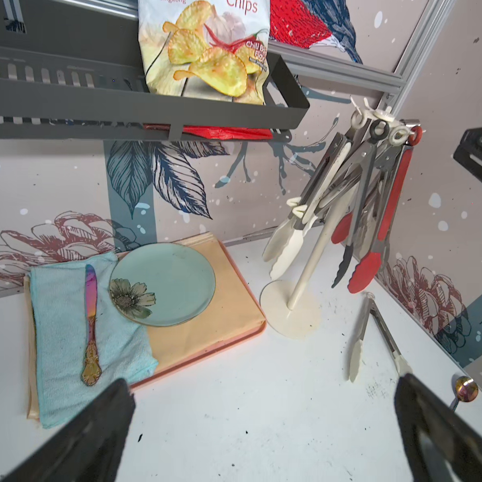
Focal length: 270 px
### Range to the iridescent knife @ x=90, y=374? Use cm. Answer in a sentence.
The camera is 40.2 centimetres from the iridescent knife @ x=90, y=374.

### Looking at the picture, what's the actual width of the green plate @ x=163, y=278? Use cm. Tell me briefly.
About 19.6 centimetres across.

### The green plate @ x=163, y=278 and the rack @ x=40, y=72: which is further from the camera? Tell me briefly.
The green plate, I'd say.

